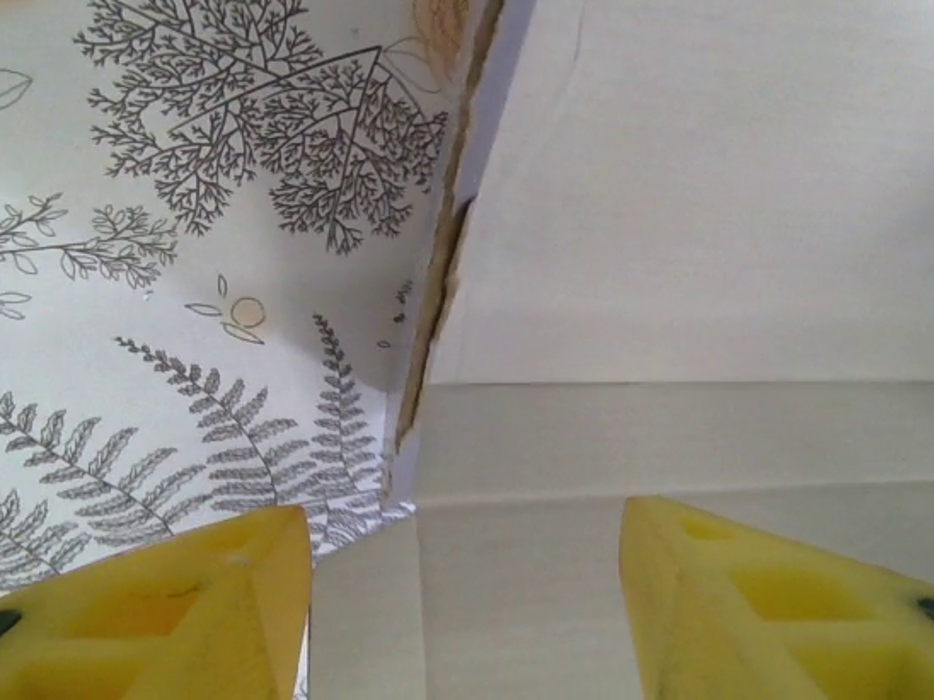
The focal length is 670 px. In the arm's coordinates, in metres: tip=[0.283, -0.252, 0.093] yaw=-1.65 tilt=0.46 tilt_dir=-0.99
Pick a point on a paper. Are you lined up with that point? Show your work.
Paper: at (178, 87)
Spot straight below the gripper: (350, 382)
Gap right in the picture ≈ -0.034 m
Gap up in the picture ≈ 0.070 m
Picture right, in the arm's axes = (cos(yaw), sin(yaw)) = (cos(-1.65), sin(-1.65)) = (-0.079, -0.997)
Picture up, in the arm's axes = (-sin(yaw), cos(yaw)) = (0.997, -0.079)
Move = gap right × picture right + gap up × picture up = -0.034 × (-0.079, -0.997) + 0.070 × (0.997, -0.079) = (0.072, 0.028) m
Target = tip + move = (0.283, -0.252) + (0.072, 0.028) = (0.355, -0.224) m
Distance to move = √(0.072² + 0.028²) = 0.077 m
Lined up (within 0.02 m)? 0.077 ≥ 0.02, so no
